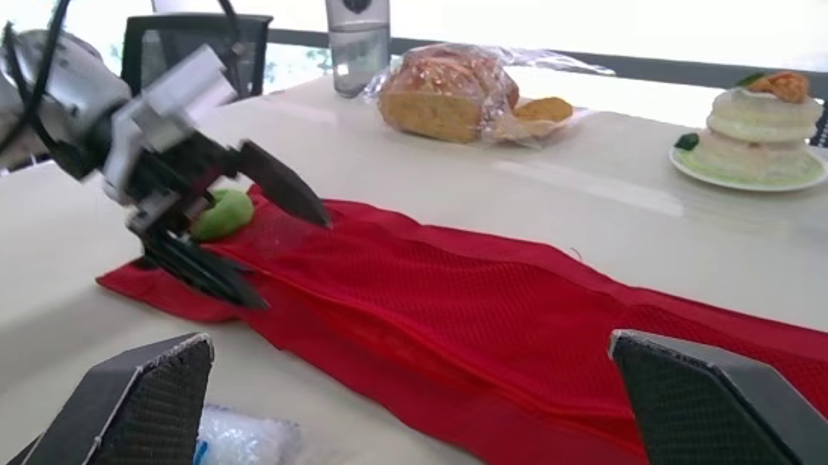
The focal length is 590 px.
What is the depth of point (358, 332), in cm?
35.9
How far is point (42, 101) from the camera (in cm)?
31.8
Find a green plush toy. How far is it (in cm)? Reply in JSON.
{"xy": [233, 210], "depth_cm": 45.6}
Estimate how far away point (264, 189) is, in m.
0.379
